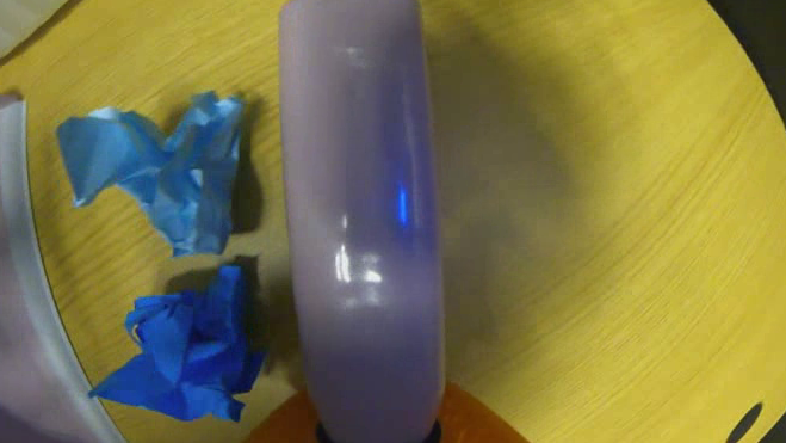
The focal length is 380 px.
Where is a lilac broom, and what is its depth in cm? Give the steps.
Pixel: (359, 232)
Edge pixels: (289, 242), (439, 230)
Span in pixels = √((439 - 289)² + (242 - 230)²) = 150 px
True span ≈ 3.7 cm
Distance = focal length · true span / span in pixels = 380 · 3.7 / 150 = 9.4 cm
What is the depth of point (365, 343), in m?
0.089
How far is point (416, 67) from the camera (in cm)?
9.0
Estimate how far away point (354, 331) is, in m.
0.089
